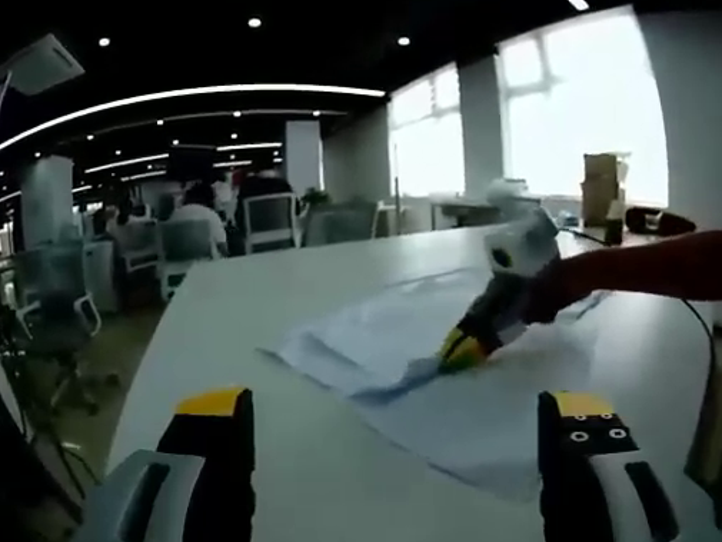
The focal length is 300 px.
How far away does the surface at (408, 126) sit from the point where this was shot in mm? Depth: 4185mm.
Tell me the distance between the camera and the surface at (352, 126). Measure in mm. Somewhere near 5730mm.
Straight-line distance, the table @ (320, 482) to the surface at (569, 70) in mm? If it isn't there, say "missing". I'd say 3174mm.
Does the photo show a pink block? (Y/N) N
